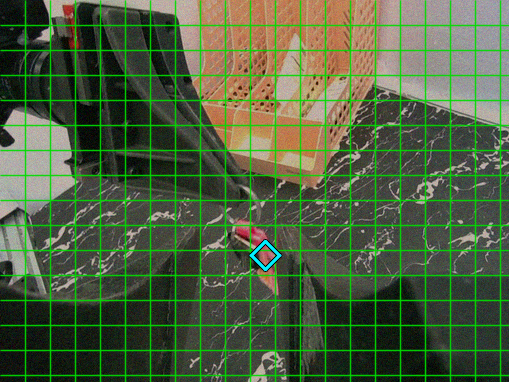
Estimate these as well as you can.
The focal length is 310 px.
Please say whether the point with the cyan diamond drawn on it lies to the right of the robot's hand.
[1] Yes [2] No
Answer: [1] Yes
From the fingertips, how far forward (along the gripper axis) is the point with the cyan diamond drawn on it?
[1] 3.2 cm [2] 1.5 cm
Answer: [2] 1.5 cm
